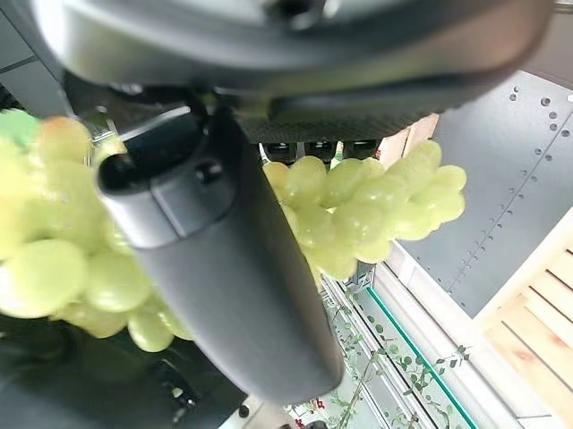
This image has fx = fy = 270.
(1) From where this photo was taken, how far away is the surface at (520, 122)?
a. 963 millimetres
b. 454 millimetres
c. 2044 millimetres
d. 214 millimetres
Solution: b.
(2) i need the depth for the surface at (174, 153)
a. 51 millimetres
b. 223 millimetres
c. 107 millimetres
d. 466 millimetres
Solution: a.
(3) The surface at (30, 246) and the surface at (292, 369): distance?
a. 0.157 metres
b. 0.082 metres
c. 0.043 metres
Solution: b.
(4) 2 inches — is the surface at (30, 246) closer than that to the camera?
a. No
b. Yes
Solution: a.
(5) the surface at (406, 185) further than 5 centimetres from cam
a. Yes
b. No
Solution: a.
